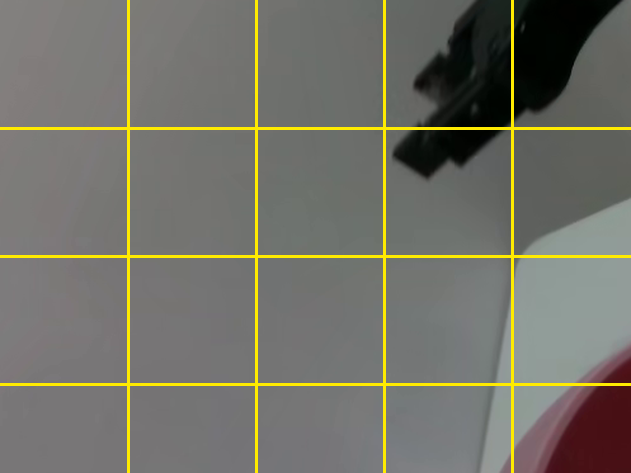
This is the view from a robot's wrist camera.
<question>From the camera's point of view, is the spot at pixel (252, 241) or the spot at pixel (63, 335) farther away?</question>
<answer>The spot at pixel (252, 241) is farther.</answer>
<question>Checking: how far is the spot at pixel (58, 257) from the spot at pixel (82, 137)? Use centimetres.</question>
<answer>They're about 8.7 cm apart.</answer>
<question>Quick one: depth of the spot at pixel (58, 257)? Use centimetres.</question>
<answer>44.4 cm from the camera.</answer>
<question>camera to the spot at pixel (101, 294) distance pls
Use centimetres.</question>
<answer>45.1 cm, roughly.</answer>
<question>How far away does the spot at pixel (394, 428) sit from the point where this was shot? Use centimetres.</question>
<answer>Its depth is about 55.2 cm.</answer>
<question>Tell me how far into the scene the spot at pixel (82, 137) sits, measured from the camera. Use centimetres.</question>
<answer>It's about 48.7 cm away.</answer>
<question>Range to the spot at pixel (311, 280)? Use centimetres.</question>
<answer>I'd say 55.7 cm.</answer>
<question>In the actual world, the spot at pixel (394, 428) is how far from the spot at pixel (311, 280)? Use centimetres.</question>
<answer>The distance is about 11.9 cm.</answer>
